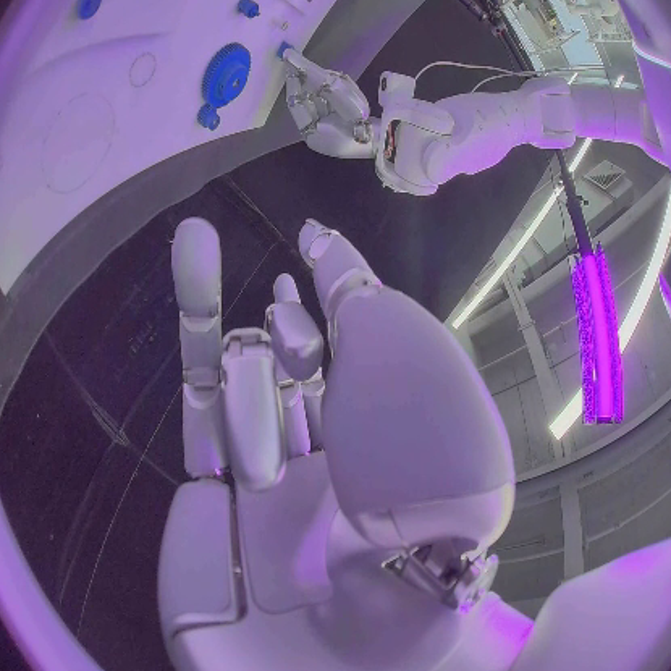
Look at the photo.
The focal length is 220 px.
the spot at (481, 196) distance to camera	93.7 cm.
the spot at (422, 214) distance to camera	99.0 cm.
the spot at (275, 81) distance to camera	22.8 cm.
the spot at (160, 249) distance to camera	57.5 cm.
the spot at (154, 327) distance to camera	55.0 cm.
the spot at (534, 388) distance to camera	192.9 cm.
